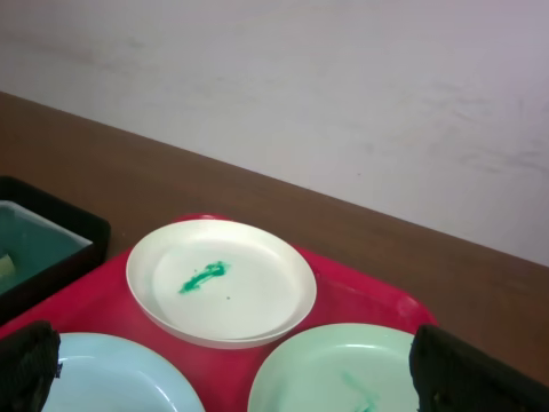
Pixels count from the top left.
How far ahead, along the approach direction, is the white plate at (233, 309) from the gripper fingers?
0.208m
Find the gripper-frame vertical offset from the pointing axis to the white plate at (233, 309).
0.166m down
